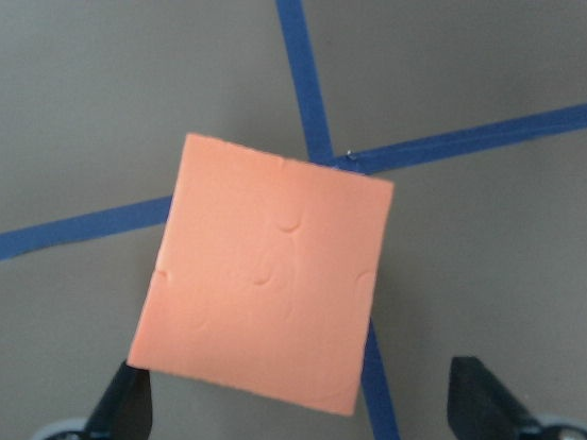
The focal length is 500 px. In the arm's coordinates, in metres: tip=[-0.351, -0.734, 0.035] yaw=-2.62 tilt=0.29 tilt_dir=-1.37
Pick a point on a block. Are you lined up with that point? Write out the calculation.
Block: at (257, 305)
Spot straight below the gripper: (298, 373)
Offset right in the image ≈ -0.014 m
Offset up in the image ≈ 0.023 m
Image right, in the arm's axes = (cos(yaw), sin(yaw)) = (cos(-2.62), sin(-2.62)) = (-0.867, -0.498)
Image up, in the arm's axes = (-sin(yaw), cos(yaw)) = (0.498, -0.867)
Move = offset right · image right + offset up · image up = -0.014 · (-0.867, -0.498) + 0.023 · (0.498, -0.867) = (0.024, -0.013) m
Target = tip + move = (-0.351, -0.734) + (0.024, -0.013) = (-0.327, -0.747) m
Length of the move = √(0.024² + (-0.013)²) = 0.027 m
Lined up (within 0.02 m)? 0.027 ≥ 0.02, so no
